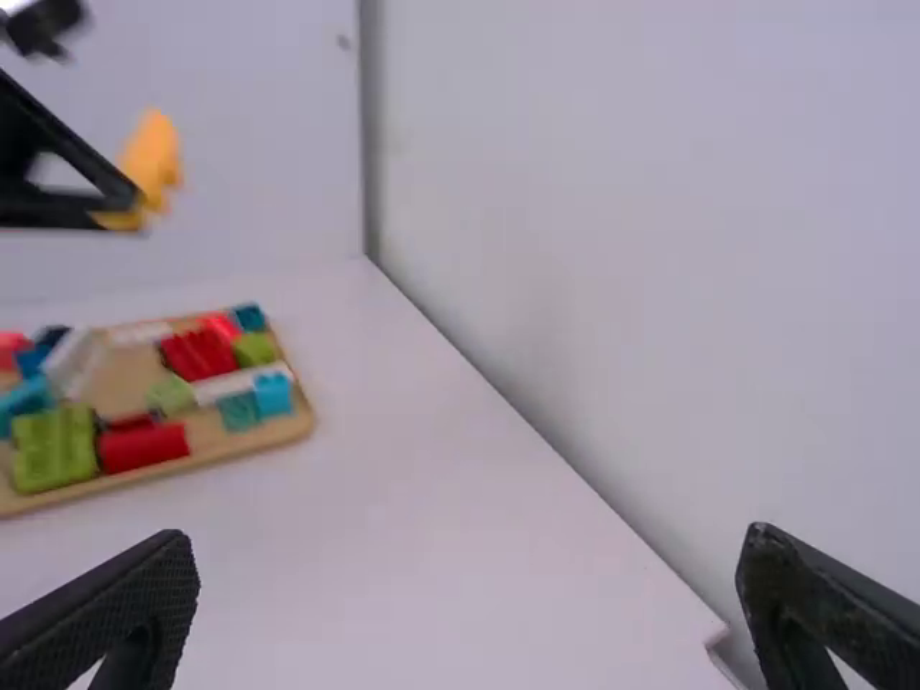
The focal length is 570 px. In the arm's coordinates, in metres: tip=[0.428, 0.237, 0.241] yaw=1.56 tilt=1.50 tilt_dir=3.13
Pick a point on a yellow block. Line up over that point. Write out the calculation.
Yellow block: pixel (151, 164)
Spot straight below the gripper: below the image
Gap right in the image ≈ -0.167 m
Gap up in the image ≈ 0.237 m
Image right, in the arm's axes = (cos(yaw), sin(yaw)) = (cos(1.56), sin(1.56)) = (0.011, 1.000)
Image up, in the arm's axes = (-sin(yaw), cos(yaw)) = (-1.000, 0.011)
Move = gap right × image right + gap up × image up = -0.167 × (0.011, 1.000) + 0.237 × (-1.000, 0.011) = (-0.239, -0.164) m
Goal = tip + move = (0.428, 0.237) + (-0.239, -0.164) = (0.189, 0.073) m
Distance to move = √((-0.239)² + (-0.164)²) = 0.290 m
Already lined up (within 0.02 m)? 0.290 ≥ 0.02, so no
